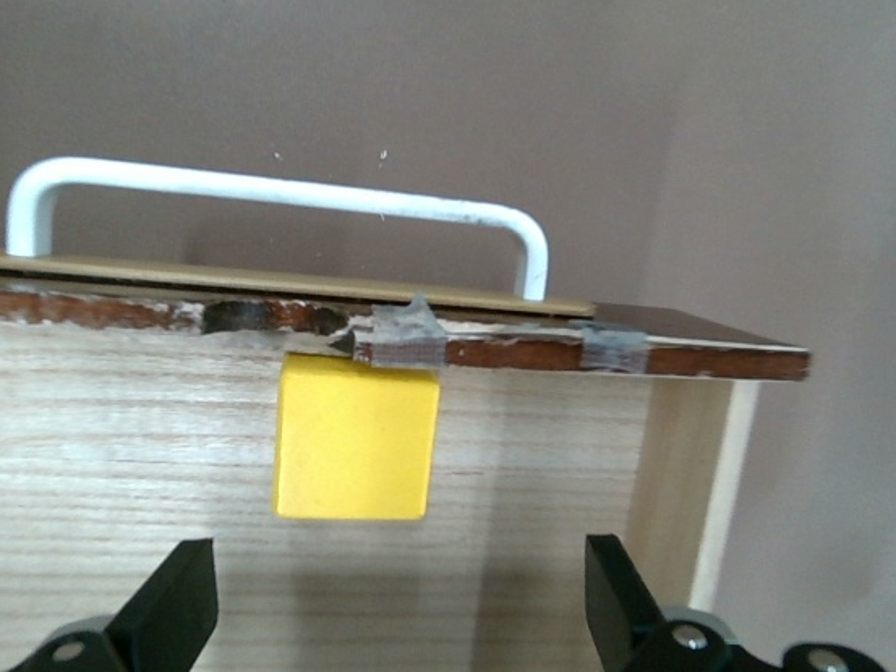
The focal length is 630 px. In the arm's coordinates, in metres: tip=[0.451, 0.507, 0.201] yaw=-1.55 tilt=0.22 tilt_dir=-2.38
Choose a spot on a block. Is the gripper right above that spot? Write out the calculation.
Block: pixel (360, 436)
Spot straight below the gripper: (392, 489)
Gap right in the image: about -0.009 m
Gap up in the image: about 0.018 m
Image right, in the arm's axes = (cos(yaw), sin(yaw)) = (cos(-1.55), sin(-1.55)) = (0.021, -1.000)
Image up, in the arm's axes = (-sin(yaw), cos(yaw)) = (1.000, 0.021)
Move = gap right * image right + gap up * image up = -0.009 * (0.021, -1.000) + 0.018 * (1.000, 0.021) = (0.018, 0.009) m
New position = tip + move = (0.451, 0.507) + (0.018, 0.009) = (0.469, 0.516) m
Distance to move = sqrt(0.018^2 + 0.009^2) = 0.02012 m
Lined up (within 0.02 m)? 0.02012 >= 0.02, so no
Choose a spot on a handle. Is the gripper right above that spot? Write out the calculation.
Handle: pixel (279, 196)
Spot straight below the gripper: (392, 489)
Gap right in the image: about -0.029 m
Gap up in the image: about 0.087 m
Image right, in the arm's axes = (cos(yaw), sin(yaw)) = (cos(-1.55), sin(-1.55)) = (0.021, -1.000)
Image up, in the arm's axes = (-sin(yaw), cos(yaw)) = (1.000, 0.021)
Move = gap right * image right + gap up * image up = -0.029 * (0.021, -1.000) + 0.087 * (1.000, 0.021) = (0.086, 0.031) m
New position = tip + move = (0.451, 0.507) + (0.086, 0.031) = (0.537, 0.538) m
Distance to move = sqrt(0.086^2 + 0.031^2) = 0.091 m
Lined up (within 0.02 m)? 0.091 >= 0.02, so no
